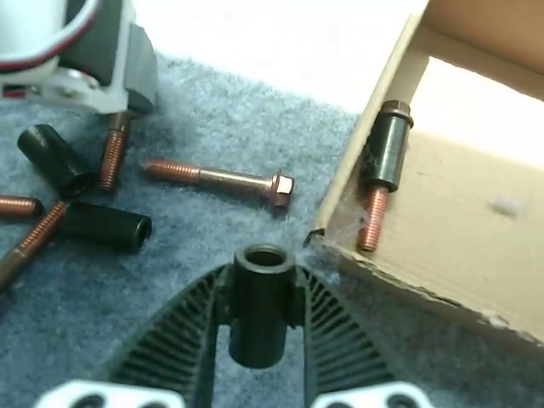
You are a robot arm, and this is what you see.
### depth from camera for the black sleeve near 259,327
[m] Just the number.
0.119

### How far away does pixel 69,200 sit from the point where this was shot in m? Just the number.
0.183

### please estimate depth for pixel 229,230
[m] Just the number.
0.185

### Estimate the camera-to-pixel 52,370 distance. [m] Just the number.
0.165

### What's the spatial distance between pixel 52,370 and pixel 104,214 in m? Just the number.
0.070

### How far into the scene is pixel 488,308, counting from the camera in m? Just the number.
0.182

